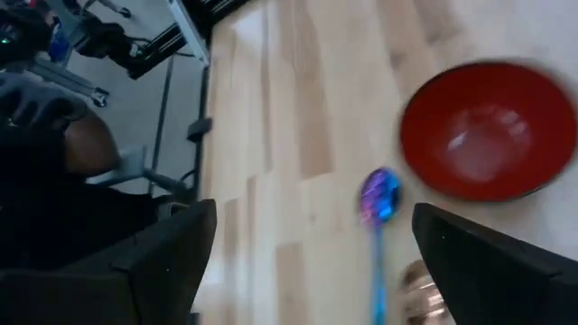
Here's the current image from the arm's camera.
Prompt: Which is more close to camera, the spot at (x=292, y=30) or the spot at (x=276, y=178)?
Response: The spot at (x=276, y=178)

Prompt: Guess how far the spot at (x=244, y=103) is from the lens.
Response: 47.9 centimetres

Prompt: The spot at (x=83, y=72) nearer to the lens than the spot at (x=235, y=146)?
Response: No

